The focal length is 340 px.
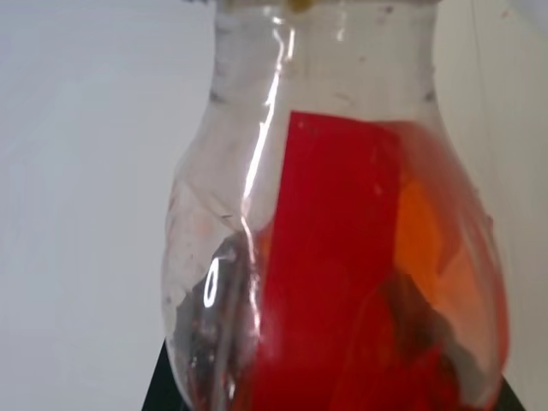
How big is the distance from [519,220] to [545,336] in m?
0.070

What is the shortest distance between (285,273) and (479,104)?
224 millimetres

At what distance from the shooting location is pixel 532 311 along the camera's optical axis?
20.3 cm

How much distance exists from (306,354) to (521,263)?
216 millimetres

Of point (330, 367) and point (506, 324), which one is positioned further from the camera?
point (506, 324)

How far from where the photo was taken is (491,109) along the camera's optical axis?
241 millimetres

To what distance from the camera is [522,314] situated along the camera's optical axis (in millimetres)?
208

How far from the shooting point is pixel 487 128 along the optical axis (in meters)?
0.242

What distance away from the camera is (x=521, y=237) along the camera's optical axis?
21.4 cm

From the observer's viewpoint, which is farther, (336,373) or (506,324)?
(506,324)

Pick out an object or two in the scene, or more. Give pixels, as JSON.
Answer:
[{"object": "red-orange drink", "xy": [343, 282]}]

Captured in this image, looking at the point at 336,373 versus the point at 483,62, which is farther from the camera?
the point at 483,62

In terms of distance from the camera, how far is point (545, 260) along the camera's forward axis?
200mm

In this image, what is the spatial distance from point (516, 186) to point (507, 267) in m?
0.055

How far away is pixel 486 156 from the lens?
0.240 meters

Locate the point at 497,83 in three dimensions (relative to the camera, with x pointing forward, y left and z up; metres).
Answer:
(0.238, -0.160, 0.088)

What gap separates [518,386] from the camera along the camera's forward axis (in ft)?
0.676

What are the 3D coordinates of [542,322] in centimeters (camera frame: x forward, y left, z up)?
(19.8, -16.0, -6.9)
